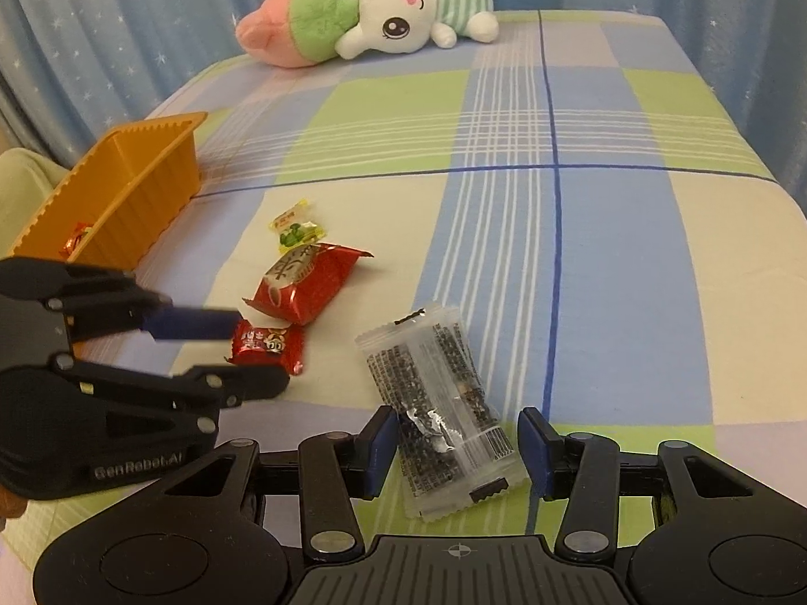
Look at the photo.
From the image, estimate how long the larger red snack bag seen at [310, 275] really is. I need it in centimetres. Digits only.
5.1
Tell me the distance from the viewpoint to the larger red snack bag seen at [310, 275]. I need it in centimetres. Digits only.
21.3
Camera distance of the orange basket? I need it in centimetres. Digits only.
24.9
